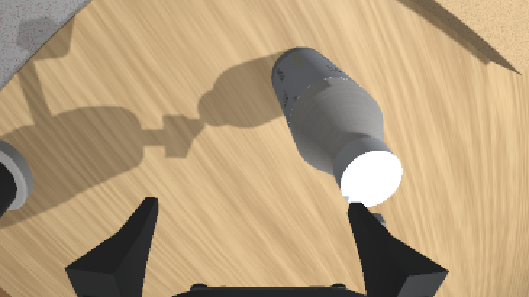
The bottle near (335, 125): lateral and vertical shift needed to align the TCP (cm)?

4.0 right, then 2.3 up

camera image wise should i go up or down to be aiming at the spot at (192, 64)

up

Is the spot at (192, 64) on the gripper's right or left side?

left

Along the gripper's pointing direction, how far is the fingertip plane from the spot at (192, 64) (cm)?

17.2

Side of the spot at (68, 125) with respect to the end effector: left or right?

left

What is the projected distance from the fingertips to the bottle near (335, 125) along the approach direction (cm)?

3.4

